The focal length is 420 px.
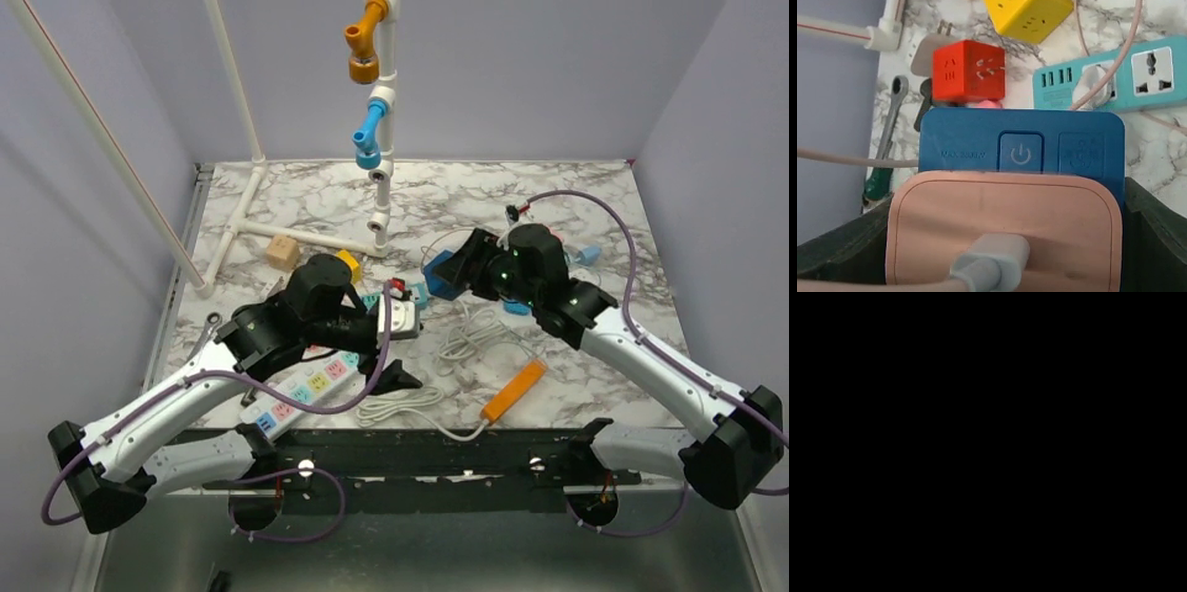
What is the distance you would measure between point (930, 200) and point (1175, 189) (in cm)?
27.7

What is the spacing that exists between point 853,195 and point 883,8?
34.2 centimetres

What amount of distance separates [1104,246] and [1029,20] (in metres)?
0.334

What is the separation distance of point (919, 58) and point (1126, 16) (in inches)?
9.95

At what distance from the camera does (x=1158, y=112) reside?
33.4 centimetres

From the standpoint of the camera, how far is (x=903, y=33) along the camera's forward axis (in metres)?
0.650

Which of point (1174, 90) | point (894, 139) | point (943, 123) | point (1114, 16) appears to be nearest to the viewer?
point (943, 123)

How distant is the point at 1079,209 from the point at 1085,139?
0.087ft

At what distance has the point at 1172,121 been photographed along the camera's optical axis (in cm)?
32.4

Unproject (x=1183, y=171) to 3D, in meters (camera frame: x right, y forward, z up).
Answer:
(0.153, 0.318, -0.021)

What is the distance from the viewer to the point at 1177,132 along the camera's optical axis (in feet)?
1.055

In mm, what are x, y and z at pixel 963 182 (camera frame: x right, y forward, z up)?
(-7, 99, -8)

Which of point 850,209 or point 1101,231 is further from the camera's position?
point 850,209

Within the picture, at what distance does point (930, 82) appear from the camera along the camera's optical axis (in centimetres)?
54.6

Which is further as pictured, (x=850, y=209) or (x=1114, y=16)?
(x=850, y=209)

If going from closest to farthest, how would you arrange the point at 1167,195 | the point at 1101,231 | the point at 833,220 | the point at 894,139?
the point at 1101,231
the point at 1167,195
the point at 894,139
the point at 833,220

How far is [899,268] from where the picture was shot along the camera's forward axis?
0.099 metres

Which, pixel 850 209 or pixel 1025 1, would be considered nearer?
pixel 1025 1

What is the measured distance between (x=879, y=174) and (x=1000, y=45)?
11.84 inches

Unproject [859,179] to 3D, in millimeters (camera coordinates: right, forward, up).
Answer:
(-239, 788, -60)

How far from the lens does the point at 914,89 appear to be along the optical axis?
623mm

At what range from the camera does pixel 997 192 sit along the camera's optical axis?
0.319 ft

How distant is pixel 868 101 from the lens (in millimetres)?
769
